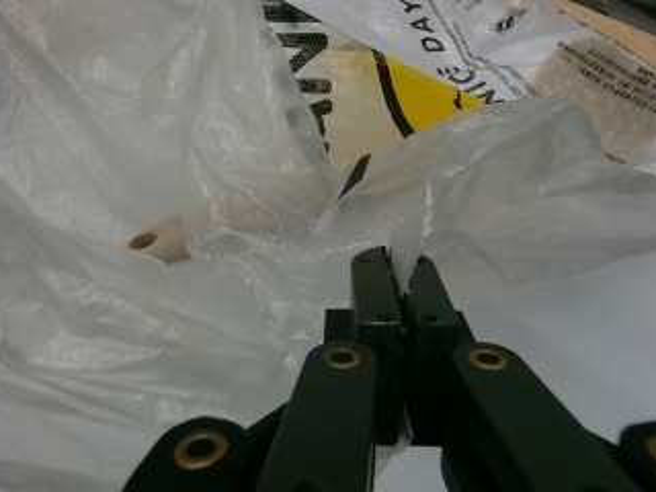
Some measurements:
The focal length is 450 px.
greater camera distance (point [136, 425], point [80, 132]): point [80, 132]
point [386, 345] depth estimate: 3.1 in
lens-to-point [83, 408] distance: 7.0 in
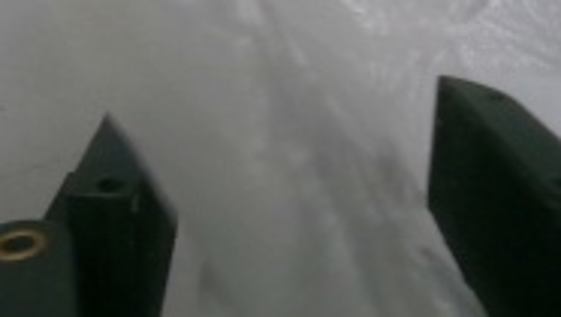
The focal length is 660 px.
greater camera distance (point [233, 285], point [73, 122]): point [73, 122]
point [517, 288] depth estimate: 3.2 in
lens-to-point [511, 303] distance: 3.2 in
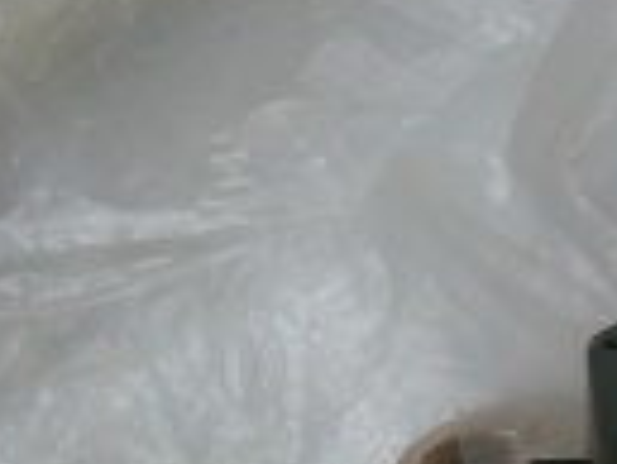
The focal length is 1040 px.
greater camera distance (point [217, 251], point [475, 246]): point [217, 251]
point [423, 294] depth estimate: 6.4 in
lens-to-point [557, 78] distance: 6.5 in
